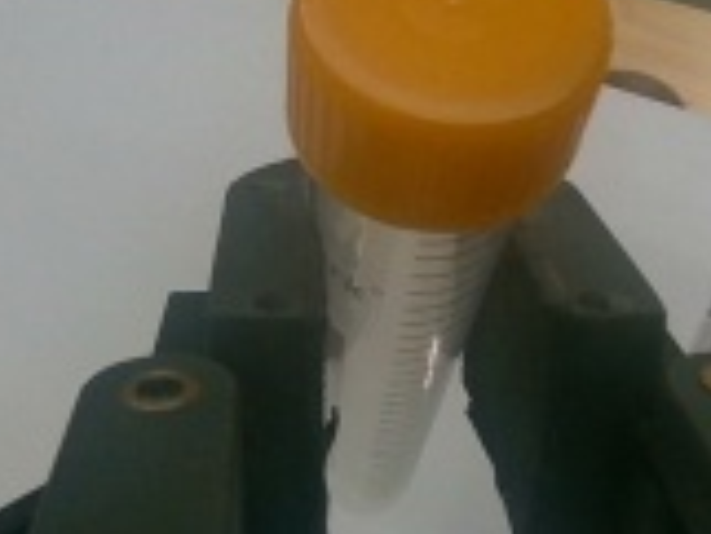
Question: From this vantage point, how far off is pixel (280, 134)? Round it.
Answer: Approximately 0.36 m

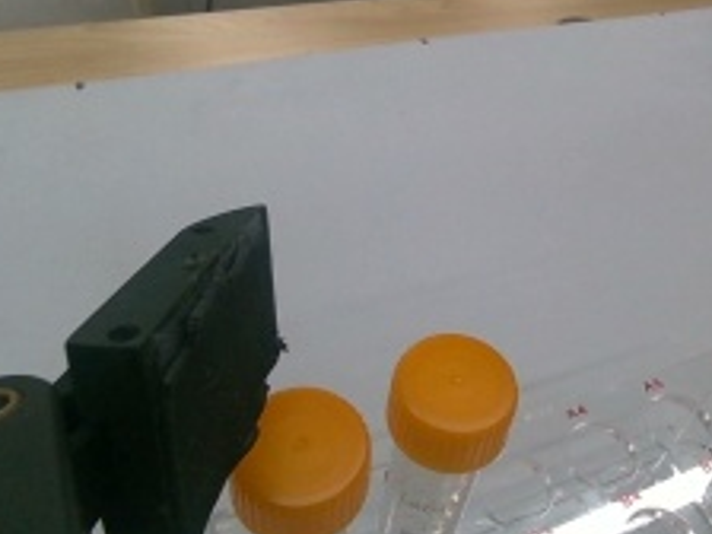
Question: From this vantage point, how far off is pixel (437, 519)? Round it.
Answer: Approximately 0.13 m

